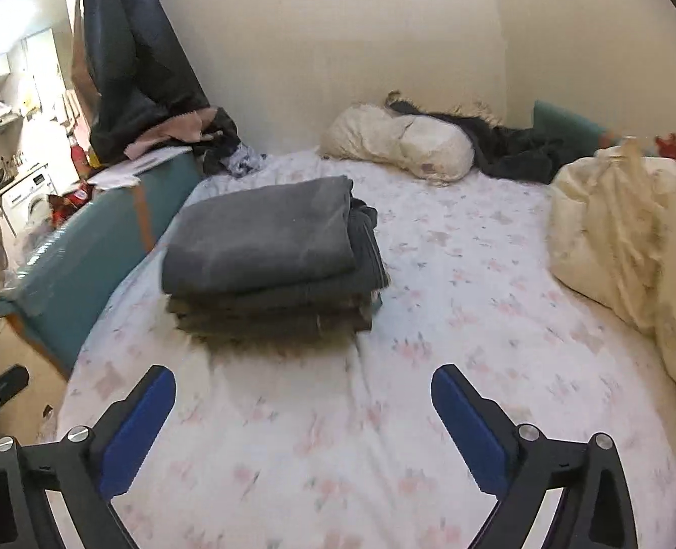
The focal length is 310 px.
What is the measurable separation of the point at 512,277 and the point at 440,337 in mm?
202

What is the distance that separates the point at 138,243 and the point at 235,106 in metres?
0.887

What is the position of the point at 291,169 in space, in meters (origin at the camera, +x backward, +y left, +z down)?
(-1.092, 0.164, -0.388)

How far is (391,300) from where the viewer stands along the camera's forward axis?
1.575 ft

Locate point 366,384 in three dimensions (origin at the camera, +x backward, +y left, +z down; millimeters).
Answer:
(-378, -38, 139)

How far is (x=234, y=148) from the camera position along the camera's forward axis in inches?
43.48

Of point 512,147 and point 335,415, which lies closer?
point 335,415

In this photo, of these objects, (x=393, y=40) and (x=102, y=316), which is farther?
(x=393, y=40)

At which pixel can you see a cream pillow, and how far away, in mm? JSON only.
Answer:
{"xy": [401, 146], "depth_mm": 918}

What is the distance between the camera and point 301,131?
1.320 metres

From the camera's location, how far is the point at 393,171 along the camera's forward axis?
3.149 ft

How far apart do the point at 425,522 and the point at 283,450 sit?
18.3 centimetres

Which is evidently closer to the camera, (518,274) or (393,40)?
(518,274)

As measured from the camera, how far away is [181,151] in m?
0.805

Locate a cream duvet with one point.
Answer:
(618, 232)

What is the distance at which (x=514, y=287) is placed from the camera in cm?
47.1

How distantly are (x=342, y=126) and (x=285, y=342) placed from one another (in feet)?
3.098

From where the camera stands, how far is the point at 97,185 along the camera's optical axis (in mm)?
586

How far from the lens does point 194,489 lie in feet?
0.898
